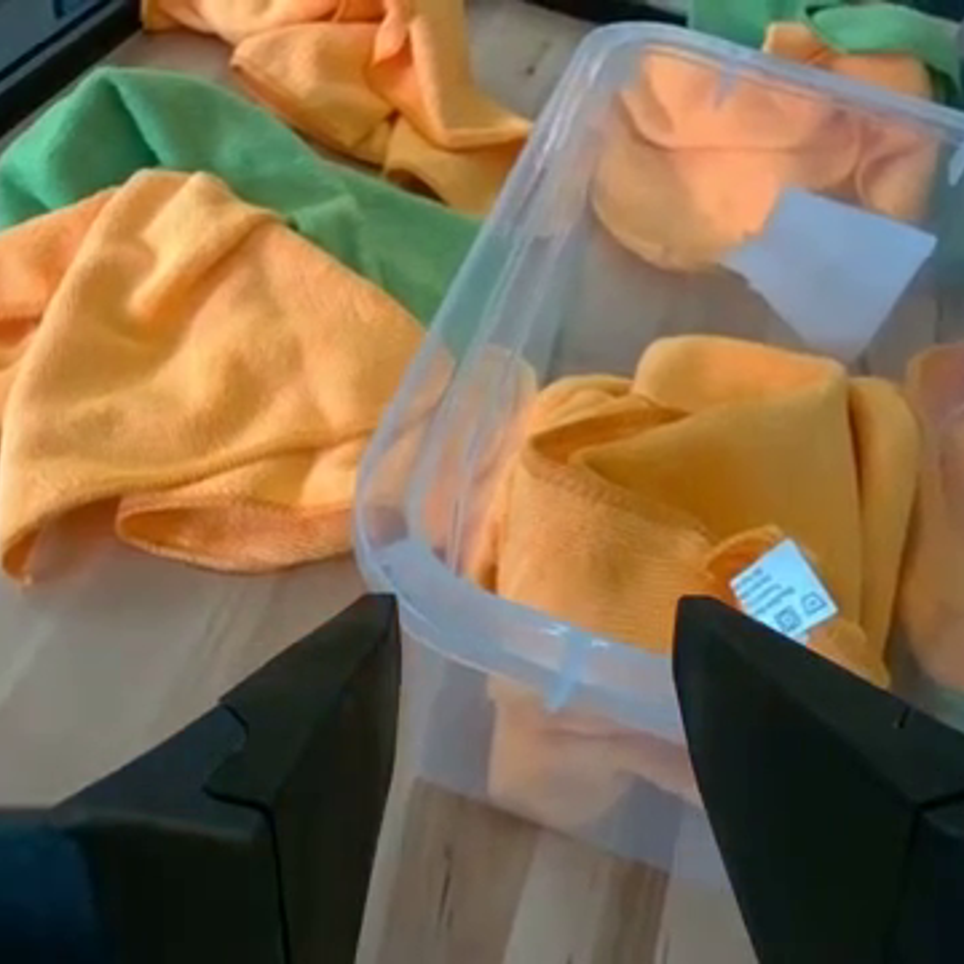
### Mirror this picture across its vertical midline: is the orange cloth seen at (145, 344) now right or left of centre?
right

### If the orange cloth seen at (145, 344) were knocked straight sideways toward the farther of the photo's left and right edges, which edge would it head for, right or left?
right

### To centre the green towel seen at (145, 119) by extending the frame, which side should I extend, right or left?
left

